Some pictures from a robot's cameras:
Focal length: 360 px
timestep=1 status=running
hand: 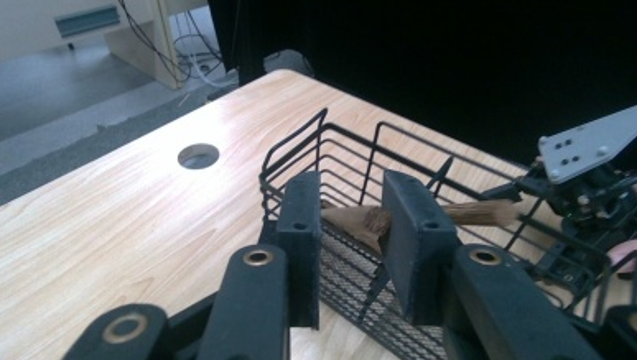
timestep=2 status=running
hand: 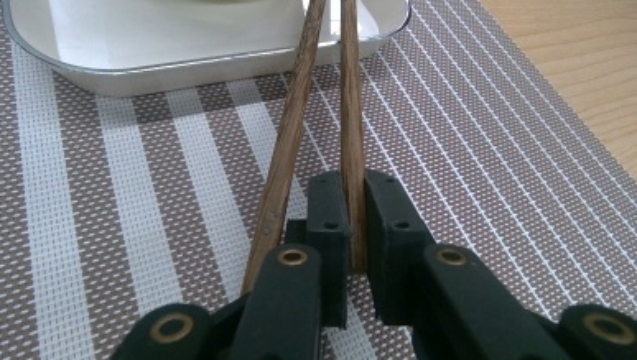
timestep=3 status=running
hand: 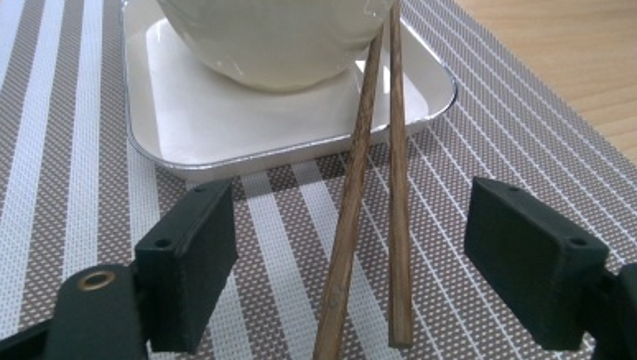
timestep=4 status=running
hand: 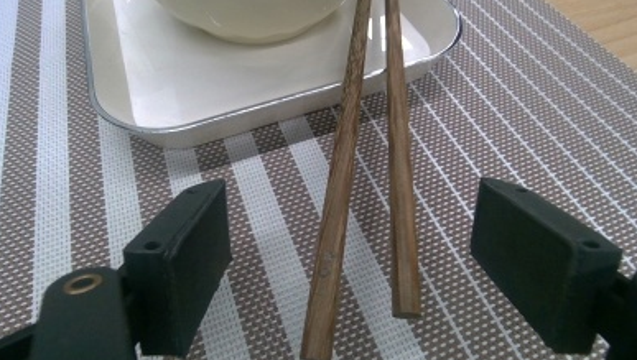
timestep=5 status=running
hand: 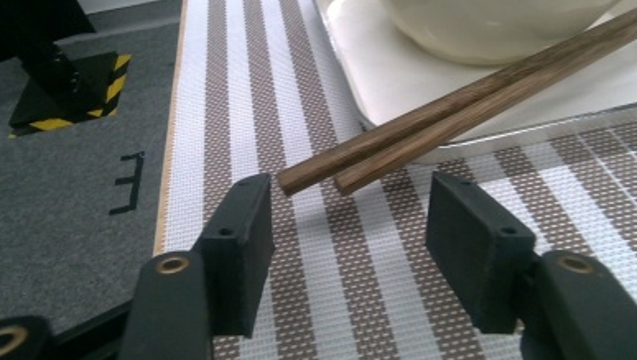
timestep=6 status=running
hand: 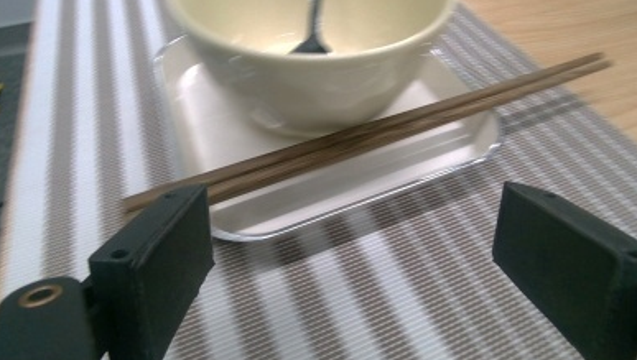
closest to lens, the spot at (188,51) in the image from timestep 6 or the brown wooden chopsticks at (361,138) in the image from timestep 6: The brown wooden chopsticks at (361,138) in the image from timestep 6.
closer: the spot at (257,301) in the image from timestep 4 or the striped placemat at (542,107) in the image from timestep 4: The spot at (257,301) in the image from timestep 4.
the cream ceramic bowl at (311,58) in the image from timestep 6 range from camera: 0.1 meters.
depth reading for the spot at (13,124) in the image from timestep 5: 1.1 meters.
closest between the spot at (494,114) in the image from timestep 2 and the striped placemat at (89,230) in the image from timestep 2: The striped placemat at (89,230) in the image from timestep 2.
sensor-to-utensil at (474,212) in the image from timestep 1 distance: 0.1 meters.
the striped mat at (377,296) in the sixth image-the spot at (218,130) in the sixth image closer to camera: The striped mat at (377,296) in the sixth image.
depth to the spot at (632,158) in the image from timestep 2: 0.2 meters.
